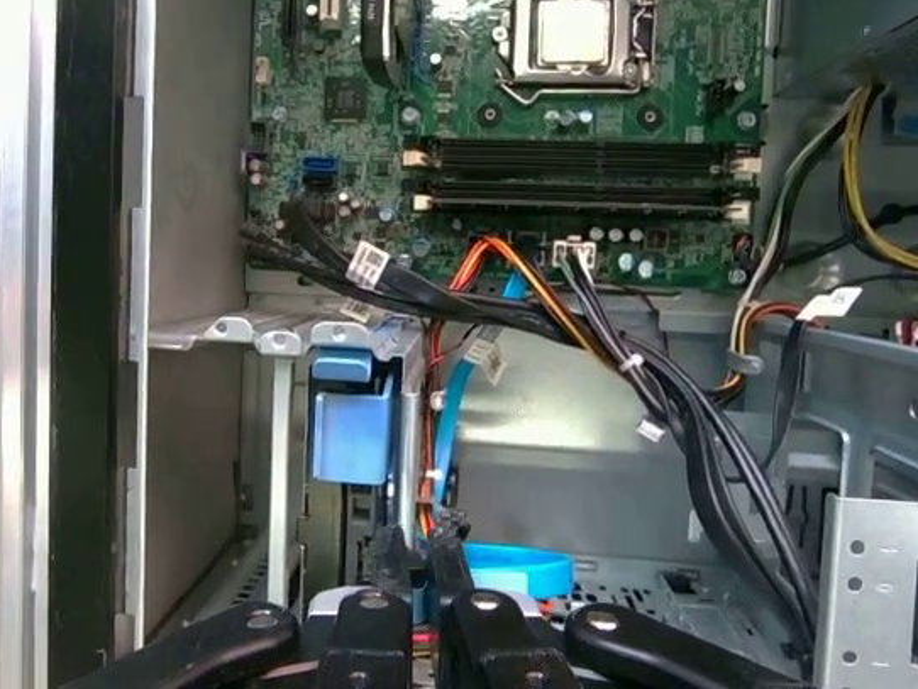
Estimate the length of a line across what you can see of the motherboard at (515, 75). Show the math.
True span ~ 24.1 cm
Endpoints: (254, 66), (763, 84)
Apparent span = sqrt((763 - 254)**2 + (84 - 66)**2) = 509 px
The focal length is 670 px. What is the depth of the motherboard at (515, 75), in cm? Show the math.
Depth = focal length * true span / apparent span = 670 * 24.1 / 509 = 31.7 cm
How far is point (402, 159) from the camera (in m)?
0.330
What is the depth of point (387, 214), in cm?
32.6
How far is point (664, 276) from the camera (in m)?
0.317
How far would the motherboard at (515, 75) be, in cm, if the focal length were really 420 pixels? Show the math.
Depth = focal length * true span / apparent span = 420 * 24.1 / 509 = 19.9 cm
